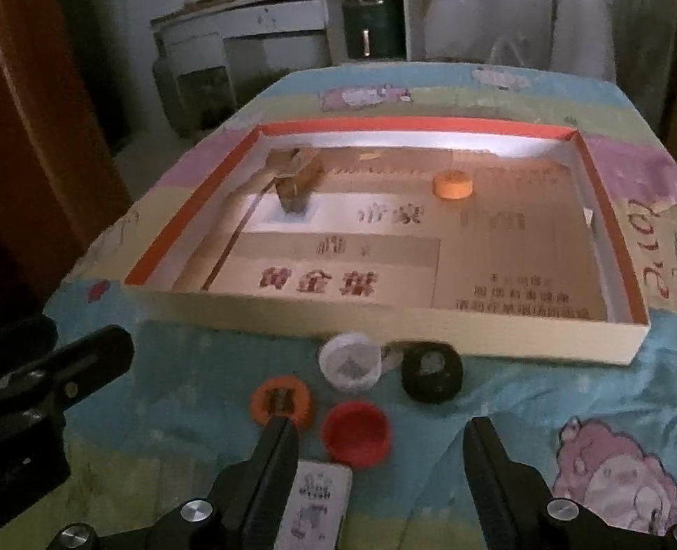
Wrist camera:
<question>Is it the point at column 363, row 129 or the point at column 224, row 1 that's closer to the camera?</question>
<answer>point at column 363, row 129</answer>
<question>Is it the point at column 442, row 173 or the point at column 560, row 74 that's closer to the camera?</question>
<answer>point at column 442, row 173</answer>
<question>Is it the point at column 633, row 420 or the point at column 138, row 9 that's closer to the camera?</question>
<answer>point at column 633, row 420</answer>
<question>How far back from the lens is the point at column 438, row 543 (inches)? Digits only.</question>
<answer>5.7</answer>
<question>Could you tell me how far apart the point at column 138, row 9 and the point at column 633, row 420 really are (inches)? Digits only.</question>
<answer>118.0</answer>
